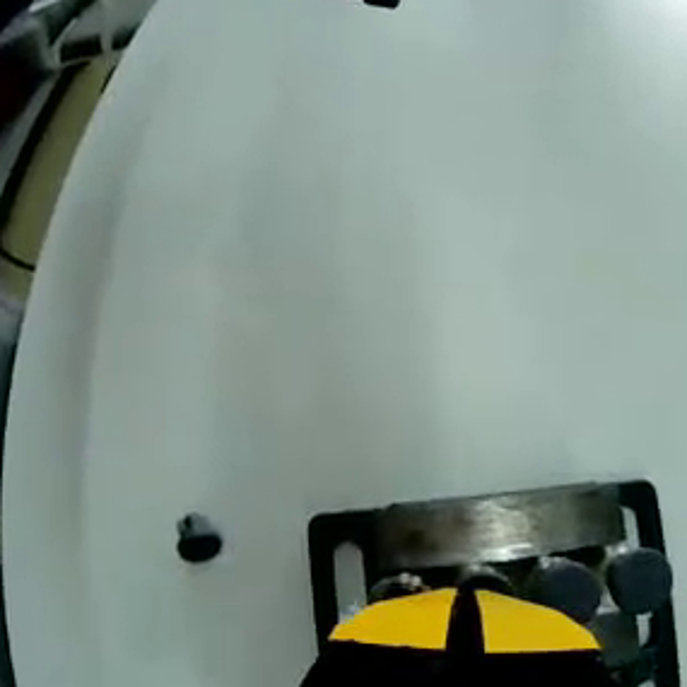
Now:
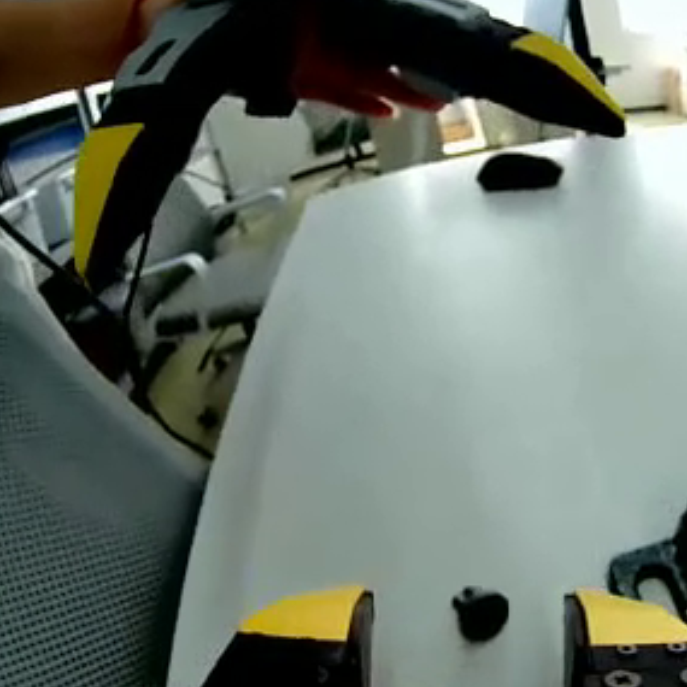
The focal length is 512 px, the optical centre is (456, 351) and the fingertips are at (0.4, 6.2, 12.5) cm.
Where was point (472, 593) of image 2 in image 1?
[192, 525]
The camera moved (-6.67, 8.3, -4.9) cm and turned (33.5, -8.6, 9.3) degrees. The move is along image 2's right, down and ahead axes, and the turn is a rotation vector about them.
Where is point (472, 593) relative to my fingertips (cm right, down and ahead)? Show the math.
Match in image 1: (192, 525)
Lens distortion: large, but it has little effect on this depth
With the camera's turn undone = (192, 525) rotated by (-33.5, 8.6, -9.3) degrees = (246, 1038)
Parallax in y = 1038 - 593 = 445 px
Pixels from centre = 1038 - 351 = 687 px
Depth = (focal length × move down - pixels from centre × move ahead) / parallax = (512 × 8.3 - 687 × (-4.9)) / 445 = (4249.6 - (-3366.3)) / 445 = 7615.9 / 445 = 17.1 cm
Right of the camera ≈ 0.6 cm
Down from the camera ≈ 8.8 cm
Offset = (right, down, depth) - fingertips = (0.6, 8.8, 17.1) - (0.4, 6.2, 12.5) = (0.2, 2.6, 4.6) cm
If I closed now, would that point be between the fingertips? no
